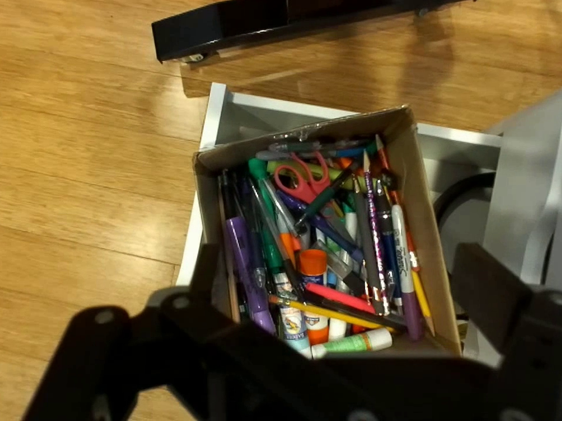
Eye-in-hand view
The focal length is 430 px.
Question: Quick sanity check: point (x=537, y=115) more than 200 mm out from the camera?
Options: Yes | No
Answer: Yes

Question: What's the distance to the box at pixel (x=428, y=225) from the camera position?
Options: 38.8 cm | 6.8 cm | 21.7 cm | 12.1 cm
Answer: 38.8 cm

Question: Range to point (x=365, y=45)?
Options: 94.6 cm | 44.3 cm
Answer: 94.6 cm

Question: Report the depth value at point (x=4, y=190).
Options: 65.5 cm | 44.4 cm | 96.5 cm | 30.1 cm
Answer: 96.5 cm

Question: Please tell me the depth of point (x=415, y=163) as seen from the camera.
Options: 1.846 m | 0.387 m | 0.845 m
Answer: 0.387 m

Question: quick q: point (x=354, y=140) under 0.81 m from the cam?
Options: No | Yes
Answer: Yes

